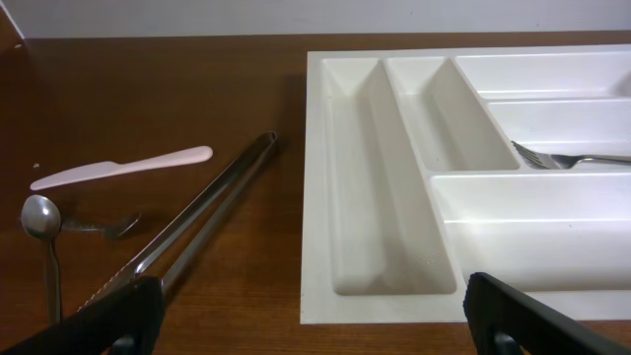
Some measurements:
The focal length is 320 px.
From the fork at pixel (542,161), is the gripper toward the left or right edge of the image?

Left.

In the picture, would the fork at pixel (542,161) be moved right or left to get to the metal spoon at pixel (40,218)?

Left.

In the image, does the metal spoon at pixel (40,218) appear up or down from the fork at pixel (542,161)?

Down.

